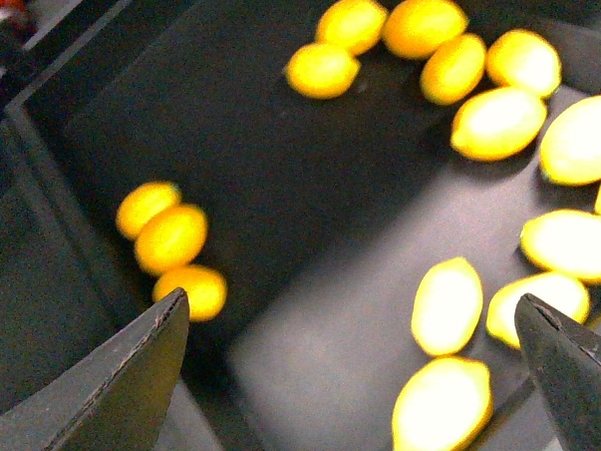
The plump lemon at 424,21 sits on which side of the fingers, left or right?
right
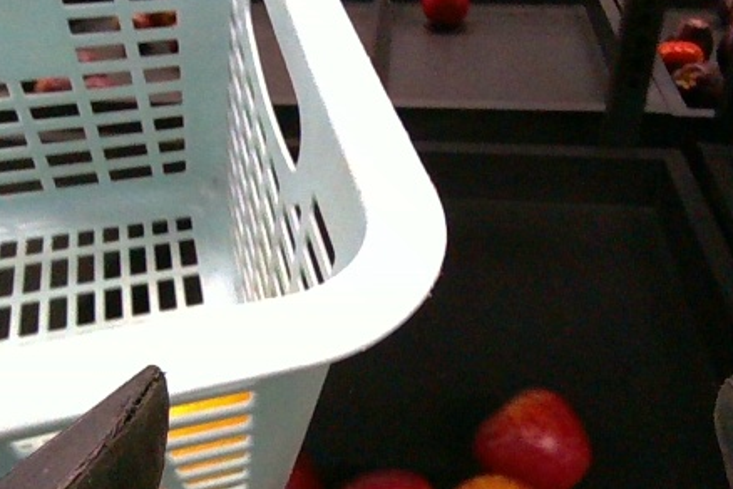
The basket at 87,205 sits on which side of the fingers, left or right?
left
